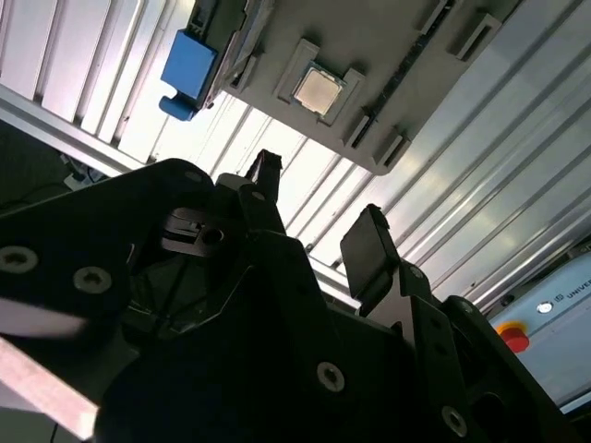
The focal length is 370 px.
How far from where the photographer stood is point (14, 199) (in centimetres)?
138.3

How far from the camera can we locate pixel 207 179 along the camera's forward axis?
113 millimetres

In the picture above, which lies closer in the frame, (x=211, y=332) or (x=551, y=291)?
(x=211, y=332)

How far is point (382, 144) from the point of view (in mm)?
350

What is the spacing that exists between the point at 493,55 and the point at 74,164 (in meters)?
1.36

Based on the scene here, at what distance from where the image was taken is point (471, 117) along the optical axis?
34.4cm

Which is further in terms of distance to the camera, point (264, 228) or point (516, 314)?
point (516, 314)

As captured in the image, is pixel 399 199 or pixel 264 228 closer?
pixel 264 228

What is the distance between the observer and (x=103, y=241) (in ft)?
0.25

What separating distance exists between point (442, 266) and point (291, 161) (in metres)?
0.22

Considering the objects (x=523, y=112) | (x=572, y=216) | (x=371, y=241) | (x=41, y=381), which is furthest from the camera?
(x=572, y=216)

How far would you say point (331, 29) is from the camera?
0.30 meters

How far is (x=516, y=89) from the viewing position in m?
0.33

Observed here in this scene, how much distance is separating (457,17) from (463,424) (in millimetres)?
319

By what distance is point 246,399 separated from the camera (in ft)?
0.21

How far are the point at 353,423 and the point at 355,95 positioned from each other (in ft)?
0.98

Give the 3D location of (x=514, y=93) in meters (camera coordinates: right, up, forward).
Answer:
(0.201, 0.114, 0.330)

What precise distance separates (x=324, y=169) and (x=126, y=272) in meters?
0.32

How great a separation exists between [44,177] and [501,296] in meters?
1.48

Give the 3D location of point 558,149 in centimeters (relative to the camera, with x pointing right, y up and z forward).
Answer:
(26.0, 6.8, 35.6)

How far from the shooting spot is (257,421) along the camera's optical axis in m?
0.06

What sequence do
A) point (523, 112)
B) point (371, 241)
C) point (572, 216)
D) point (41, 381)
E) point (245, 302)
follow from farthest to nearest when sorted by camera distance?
point (572, 216) → point (523, 112) → point (371, 241) → point (245, 302) → point (41, 381)

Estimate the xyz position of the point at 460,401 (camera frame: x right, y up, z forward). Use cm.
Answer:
(3.4, -3.8, 7.4)
